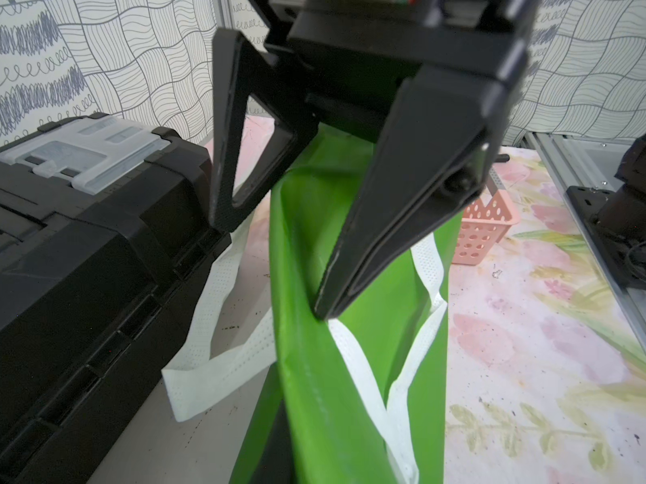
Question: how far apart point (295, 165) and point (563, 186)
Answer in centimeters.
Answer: 58.4

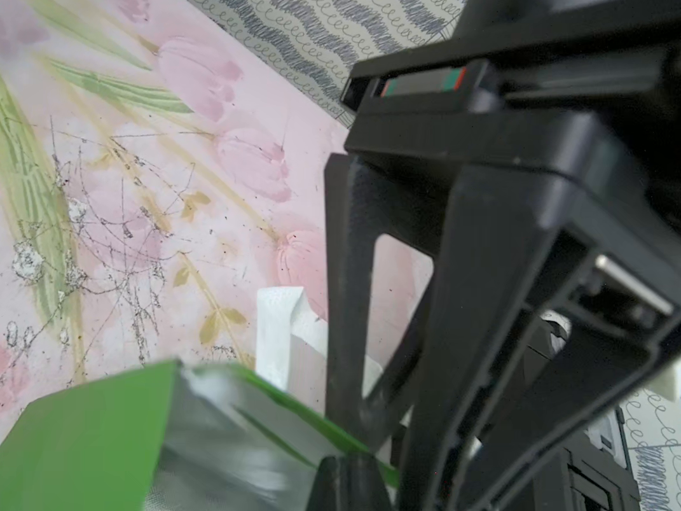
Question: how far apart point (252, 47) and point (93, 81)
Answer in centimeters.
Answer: 26.7

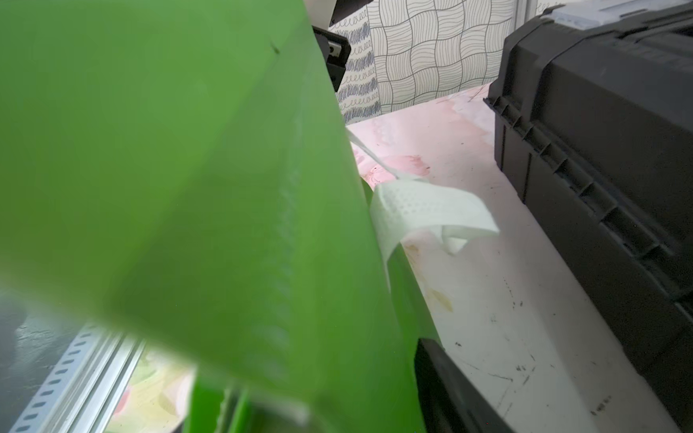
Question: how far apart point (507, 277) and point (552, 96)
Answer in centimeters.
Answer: 17.0

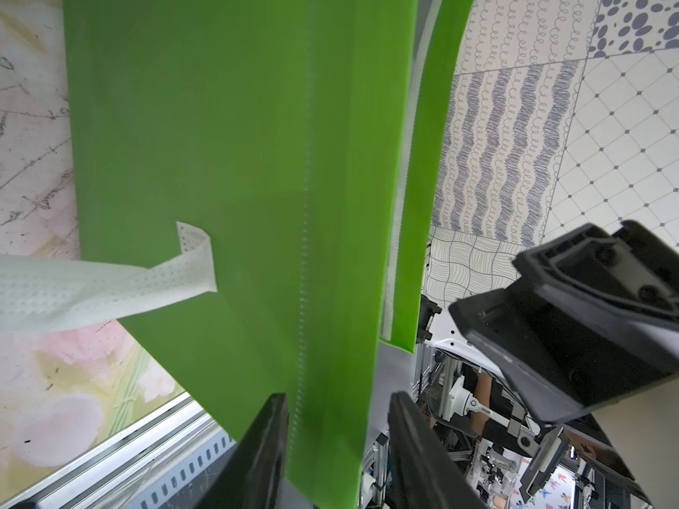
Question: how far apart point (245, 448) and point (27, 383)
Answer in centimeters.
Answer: 29.6

